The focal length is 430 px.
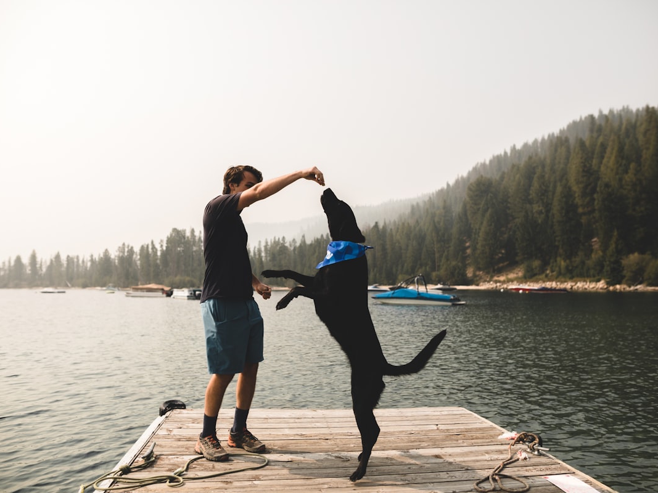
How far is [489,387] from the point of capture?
41.9ft

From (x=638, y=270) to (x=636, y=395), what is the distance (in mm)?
71978

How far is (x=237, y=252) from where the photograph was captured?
3939 mm

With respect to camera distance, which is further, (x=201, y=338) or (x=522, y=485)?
(x=201, y=338)

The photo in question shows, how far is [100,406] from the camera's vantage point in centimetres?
1124

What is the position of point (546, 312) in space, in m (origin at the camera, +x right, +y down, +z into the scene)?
(18.73, 5.71, 36.92)

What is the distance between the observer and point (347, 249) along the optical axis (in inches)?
140

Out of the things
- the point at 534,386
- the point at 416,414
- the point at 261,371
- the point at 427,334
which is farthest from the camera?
the point at 427,334

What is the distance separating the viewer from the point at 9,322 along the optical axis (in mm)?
37875

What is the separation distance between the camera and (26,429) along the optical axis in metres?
9.35

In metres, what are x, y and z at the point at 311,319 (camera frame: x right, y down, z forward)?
(-1.52, 6.25, 37.03)

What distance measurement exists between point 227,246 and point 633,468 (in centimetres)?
777

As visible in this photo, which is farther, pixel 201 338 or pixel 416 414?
pixel 201 338

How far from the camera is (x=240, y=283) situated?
152 inches

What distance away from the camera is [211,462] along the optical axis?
3.73m

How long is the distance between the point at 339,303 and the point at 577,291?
3314 inches

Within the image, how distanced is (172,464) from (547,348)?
774 inches

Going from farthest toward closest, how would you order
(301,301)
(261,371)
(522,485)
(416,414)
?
(301,301)
(261,371)
(416,414)
(522,485)

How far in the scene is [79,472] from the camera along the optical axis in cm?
706

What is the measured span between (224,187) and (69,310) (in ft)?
194

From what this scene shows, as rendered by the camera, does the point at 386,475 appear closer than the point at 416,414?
Yes

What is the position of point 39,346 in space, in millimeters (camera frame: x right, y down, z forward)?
(-14991, 5200, 22725)

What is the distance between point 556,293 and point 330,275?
7869 centimetres
